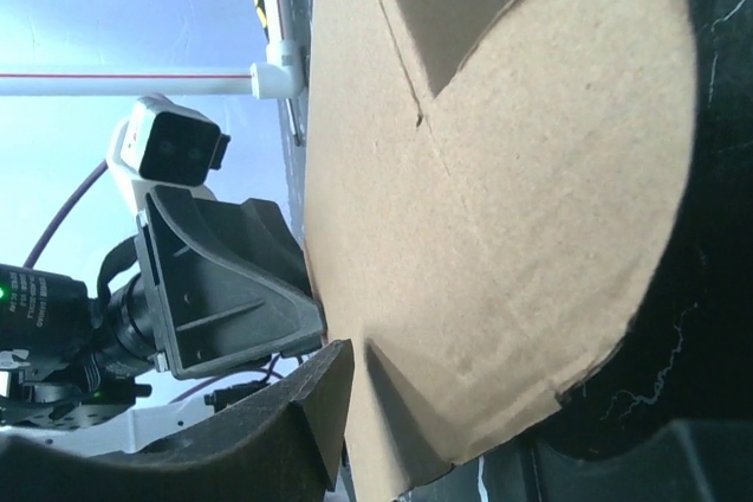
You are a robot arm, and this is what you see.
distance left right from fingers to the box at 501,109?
Measured left/right from the fingertips, the box at 501,109 sits 1.9 centimetres to the right.
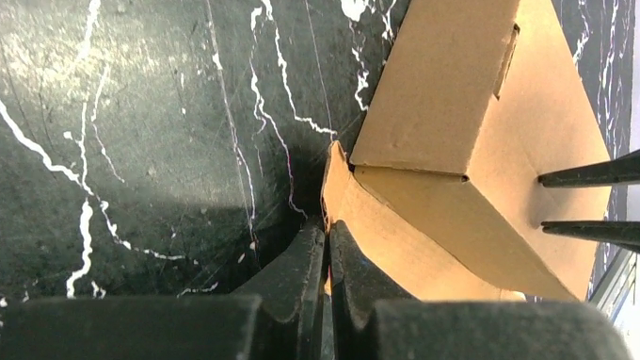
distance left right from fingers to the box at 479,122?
Measured left/right from the fingertips, the box at 479,122 sits 5.0 centimetres to the right.
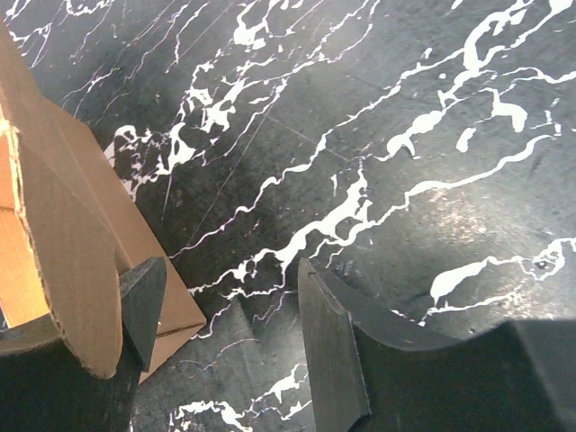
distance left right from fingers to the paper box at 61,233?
Measured left/right from the fingertips, the paper box at 61,233 sits 2.9 centimetres to the left.
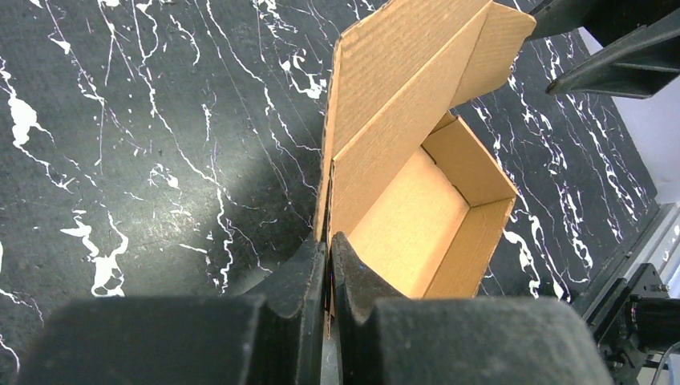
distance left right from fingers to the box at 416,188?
Measured left/right from the fingertips, the box at 416,188 sits 7.7 centimetres to the right.
